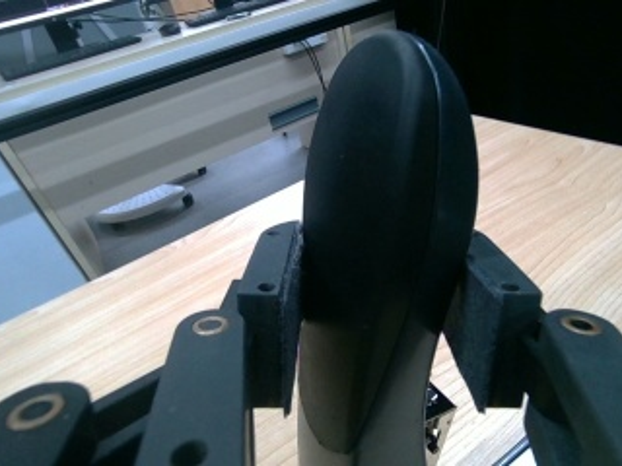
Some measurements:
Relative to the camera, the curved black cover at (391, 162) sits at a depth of 3in.
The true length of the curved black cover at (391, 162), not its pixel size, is 3in.
